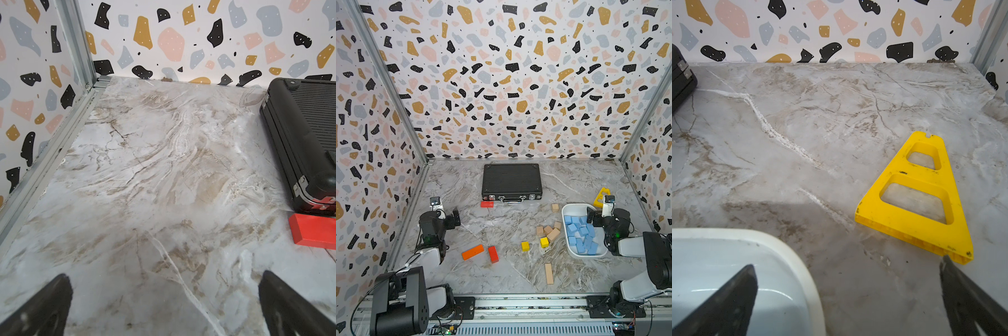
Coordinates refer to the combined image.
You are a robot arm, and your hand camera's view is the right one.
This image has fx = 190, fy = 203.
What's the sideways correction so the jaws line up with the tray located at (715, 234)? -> left by 7.1 cm
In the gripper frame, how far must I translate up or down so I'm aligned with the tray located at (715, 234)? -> up by 1.4 cm
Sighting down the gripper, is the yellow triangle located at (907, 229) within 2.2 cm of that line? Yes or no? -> no
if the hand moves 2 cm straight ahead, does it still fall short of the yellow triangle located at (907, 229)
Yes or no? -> yes
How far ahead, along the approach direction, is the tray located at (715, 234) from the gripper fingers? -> 1.1 cm
